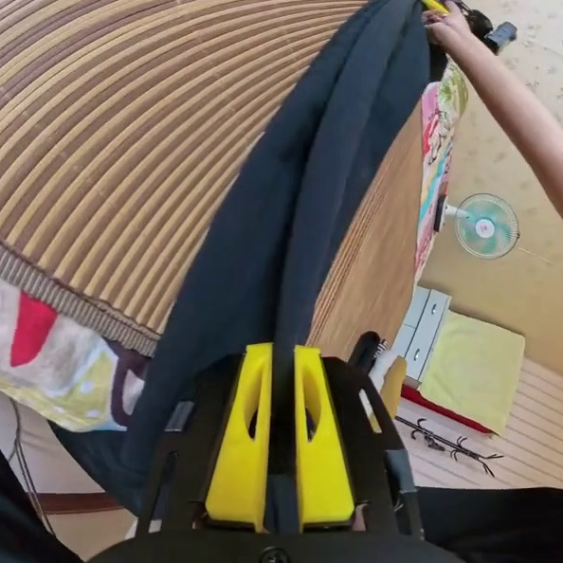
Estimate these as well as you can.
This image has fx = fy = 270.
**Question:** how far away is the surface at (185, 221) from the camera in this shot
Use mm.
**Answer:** 196 mm.

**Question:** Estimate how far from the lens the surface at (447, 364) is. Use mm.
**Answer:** Its depth is about 2139 mm.

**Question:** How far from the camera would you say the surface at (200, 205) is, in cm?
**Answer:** About 20.4 cm.

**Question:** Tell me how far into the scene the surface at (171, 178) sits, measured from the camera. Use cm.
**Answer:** Around 17.7 cm.

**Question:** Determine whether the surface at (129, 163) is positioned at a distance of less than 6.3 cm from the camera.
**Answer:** Nope

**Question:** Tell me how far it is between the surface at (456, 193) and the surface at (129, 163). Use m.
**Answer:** Just about 1.982 m.

